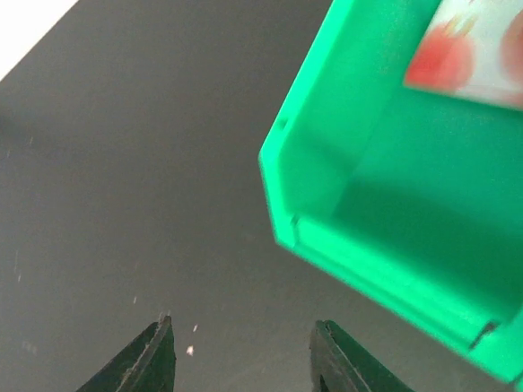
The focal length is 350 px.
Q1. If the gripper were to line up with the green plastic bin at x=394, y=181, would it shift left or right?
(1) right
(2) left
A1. 1

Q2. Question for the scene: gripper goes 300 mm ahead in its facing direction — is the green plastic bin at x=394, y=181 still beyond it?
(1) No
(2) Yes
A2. 1

